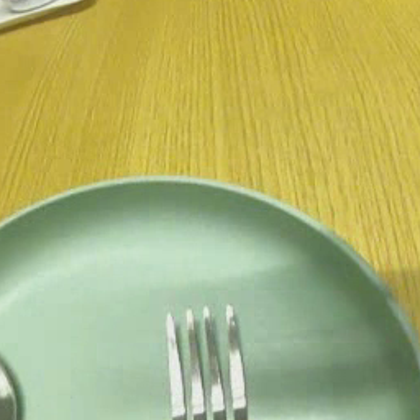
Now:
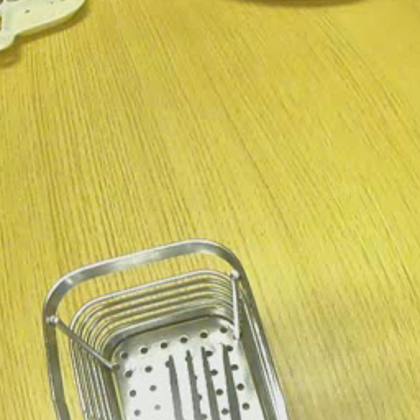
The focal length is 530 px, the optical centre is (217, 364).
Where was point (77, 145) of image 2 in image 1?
out of view
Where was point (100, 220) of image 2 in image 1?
out of view
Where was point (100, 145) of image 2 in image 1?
out of view
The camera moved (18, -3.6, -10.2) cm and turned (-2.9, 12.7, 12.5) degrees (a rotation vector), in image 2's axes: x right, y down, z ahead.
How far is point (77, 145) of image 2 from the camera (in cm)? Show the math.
Match in image 1: out of view, so can't triangulate
Depth by eye ≈ 31.9 cm
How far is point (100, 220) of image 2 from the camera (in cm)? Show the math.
Match in image 1: out of view, so can't triangulate
Depth by eye ≈ 30.2 cm
